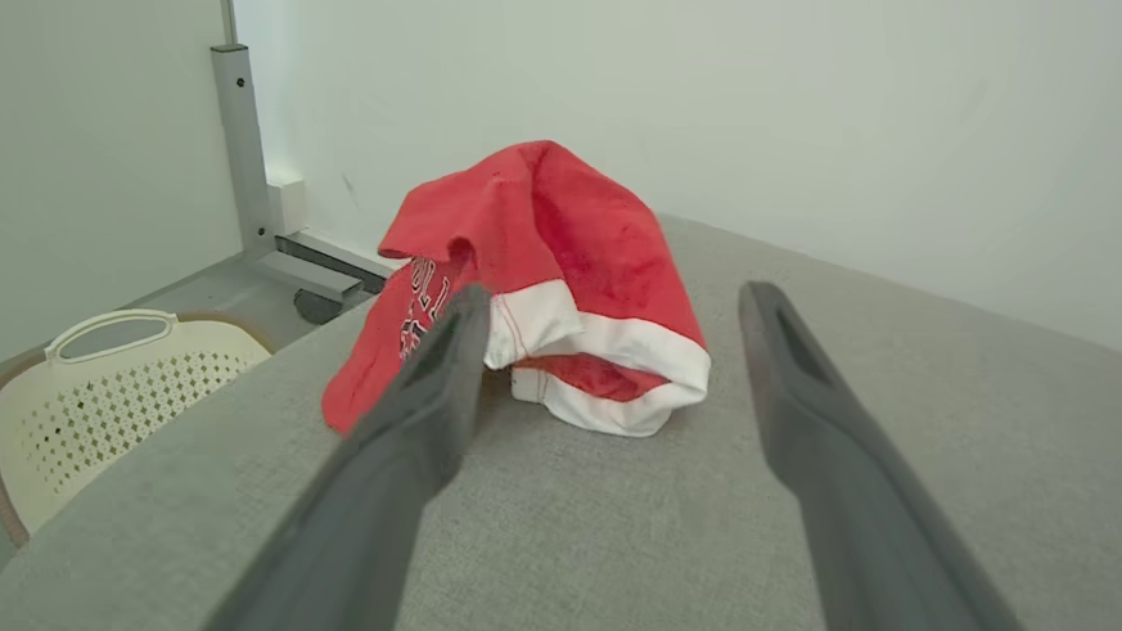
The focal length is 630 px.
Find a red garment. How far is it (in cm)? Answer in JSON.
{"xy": [522, 225], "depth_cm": 26.4}
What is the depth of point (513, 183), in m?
0.27
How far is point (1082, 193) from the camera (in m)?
0.55
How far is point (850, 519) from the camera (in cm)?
7.1
